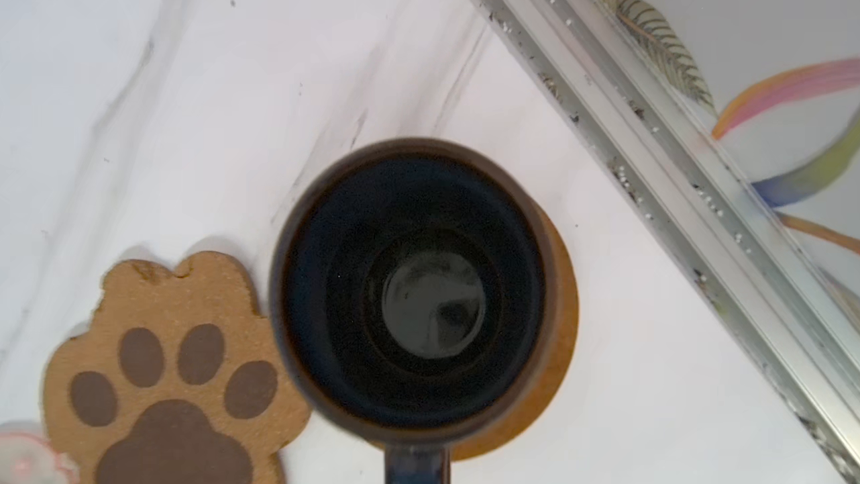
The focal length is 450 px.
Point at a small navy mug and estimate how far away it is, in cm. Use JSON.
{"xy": [413, 288], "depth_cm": 17.6}
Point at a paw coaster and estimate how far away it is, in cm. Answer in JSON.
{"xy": [172, 406], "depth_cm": 18.6}
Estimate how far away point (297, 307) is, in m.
0.105
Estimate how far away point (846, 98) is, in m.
0.157
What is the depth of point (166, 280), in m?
0.192
